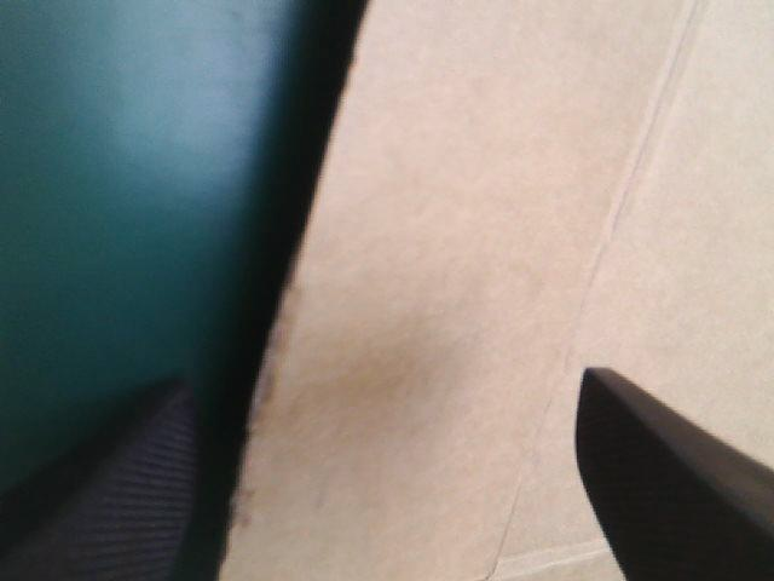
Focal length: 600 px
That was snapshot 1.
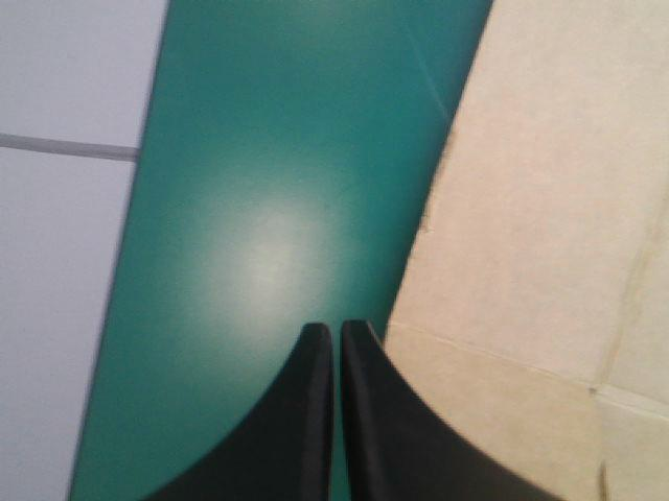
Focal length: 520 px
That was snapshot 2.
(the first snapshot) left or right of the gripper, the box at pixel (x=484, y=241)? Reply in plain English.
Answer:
Compared with the jaws, the box at pixel (x=484, y=241) is off to the right.
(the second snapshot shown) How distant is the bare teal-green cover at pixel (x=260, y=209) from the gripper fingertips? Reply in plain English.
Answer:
The distance separating the bare teal-green cover at pixel (x=260, y=209) from the fingertips is 164 millimeters.
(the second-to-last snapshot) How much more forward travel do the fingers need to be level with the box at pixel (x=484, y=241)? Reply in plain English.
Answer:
The remaining forward travel before the fingers are even with the box at pixel (x=484, y=241) is 30 millimeters.
